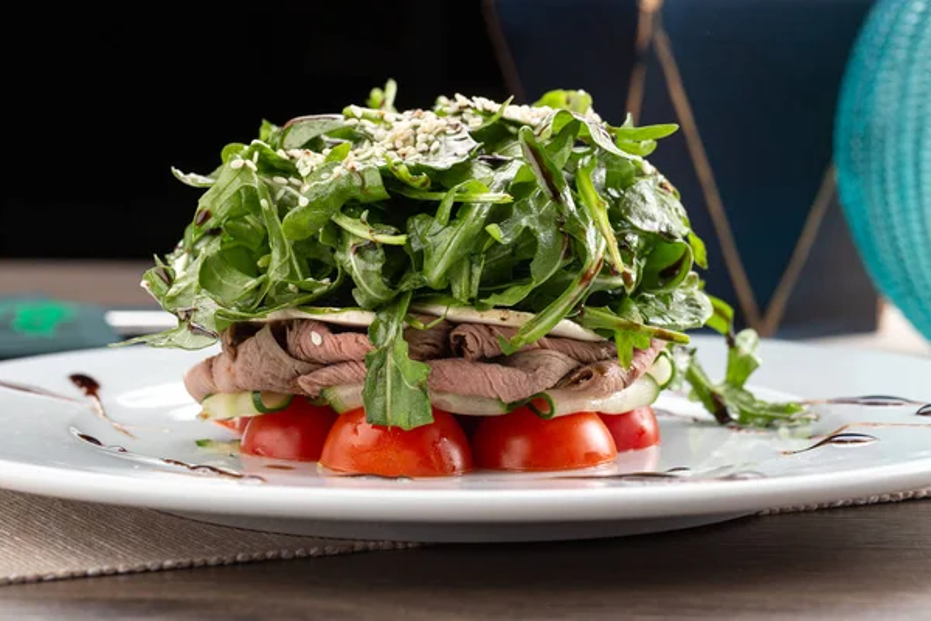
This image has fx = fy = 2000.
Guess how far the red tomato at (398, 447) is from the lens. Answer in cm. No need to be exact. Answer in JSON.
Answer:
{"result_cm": 43}
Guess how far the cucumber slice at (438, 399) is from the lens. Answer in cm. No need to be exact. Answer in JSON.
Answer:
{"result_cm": 43}
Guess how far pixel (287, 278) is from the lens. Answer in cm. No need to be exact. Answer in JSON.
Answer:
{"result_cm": 44}
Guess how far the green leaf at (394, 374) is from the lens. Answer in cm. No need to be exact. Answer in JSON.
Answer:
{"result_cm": 42}
